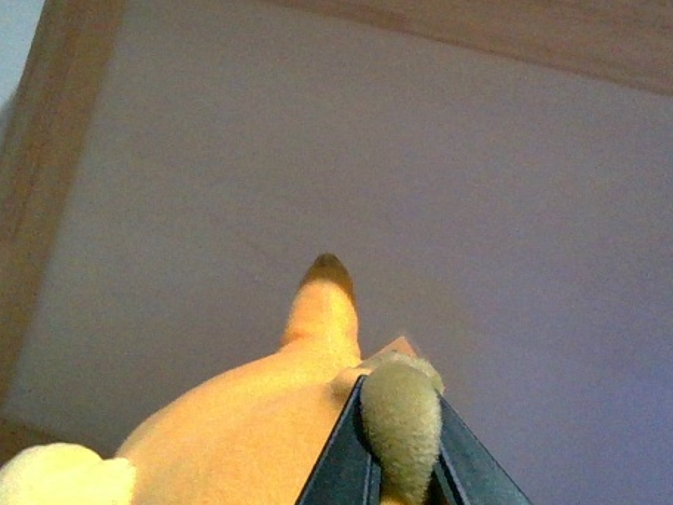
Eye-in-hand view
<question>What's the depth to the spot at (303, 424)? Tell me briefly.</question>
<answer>Measured from the camera, the spot at (303, 424) is 118 millimetres away.</answer>
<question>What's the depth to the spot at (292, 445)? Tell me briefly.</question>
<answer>Measured from the camera, the spot at (292, 445) is 115 millimetres away.</answer>
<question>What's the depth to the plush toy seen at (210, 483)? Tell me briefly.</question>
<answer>Measured from the camera, the plush toy seen at (210, 483) is 114 millimetres away.</answer>
